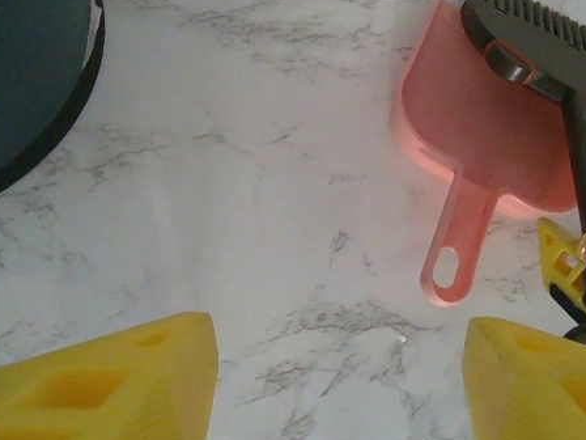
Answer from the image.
Depth of the brush @ (555, 34) from the viewer? about 31.9 centimetres
At what distance from the camera does point (5, 221) appear? about 27.9 centimetres
Estimate the distance between the camera and the dustpan @ (470, 114). about 30.2 centimetres
